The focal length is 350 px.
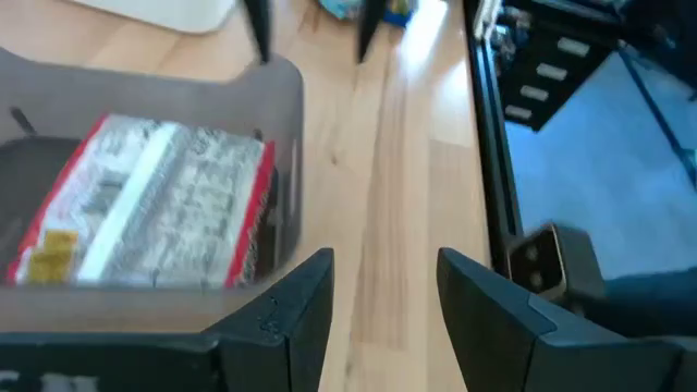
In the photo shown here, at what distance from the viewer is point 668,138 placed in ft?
6.456

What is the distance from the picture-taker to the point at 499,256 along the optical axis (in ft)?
0.834

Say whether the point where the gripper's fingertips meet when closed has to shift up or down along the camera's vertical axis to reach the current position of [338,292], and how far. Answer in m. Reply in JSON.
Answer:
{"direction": "down", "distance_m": 0.040}

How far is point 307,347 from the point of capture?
0.072m

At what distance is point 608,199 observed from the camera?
1557mm

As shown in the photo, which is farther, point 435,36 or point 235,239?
point 435,36

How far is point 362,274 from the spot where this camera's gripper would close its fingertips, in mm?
129

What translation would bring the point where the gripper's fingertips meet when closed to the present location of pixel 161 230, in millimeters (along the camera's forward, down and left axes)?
(66, -4, 105)

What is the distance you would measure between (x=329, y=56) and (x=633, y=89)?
2641 mm

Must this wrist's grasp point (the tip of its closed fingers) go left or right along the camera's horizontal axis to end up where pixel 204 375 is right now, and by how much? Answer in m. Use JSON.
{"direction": "left", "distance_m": 0.025}

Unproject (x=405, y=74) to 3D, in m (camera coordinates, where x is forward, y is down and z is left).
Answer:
(0.357, -0.127, -0.055)

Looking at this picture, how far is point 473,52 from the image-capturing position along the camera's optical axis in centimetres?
41.1

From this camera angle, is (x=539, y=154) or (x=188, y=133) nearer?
(x=188, y=133)

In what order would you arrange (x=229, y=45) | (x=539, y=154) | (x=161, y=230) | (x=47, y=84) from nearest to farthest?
(x=161, y=230) → (x=47, y=84) → (x=229, y=45) → (x=539, y=154)

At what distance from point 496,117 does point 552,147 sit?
156.8 cm

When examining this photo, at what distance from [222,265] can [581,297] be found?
193mm

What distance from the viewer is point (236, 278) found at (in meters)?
0.173

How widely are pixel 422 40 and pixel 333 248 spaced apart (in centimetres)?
28.2

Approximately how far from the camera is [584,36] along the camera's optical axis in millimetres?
500

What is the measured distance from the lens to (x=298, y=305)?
0.069 meters

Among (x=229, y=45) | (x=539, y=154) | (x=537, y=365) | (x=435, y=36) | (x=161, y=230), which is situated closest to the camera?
(x=537, y=365)

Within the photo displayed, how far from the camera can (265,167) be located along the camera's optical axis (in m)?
0.212

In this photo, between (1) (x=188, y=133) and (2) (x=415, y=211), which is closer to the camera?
(1) (x=188, y=133)

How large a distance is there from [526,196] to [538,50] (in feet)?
3.439

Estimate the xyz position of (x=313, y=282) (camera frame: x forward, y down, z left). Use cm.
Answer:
(8.0, 1.9, 0.9)

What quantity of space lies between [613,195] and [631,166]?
0.293 m

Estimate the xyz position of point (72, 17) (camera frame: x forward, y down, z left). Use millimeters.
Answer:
(300, -157, 240)
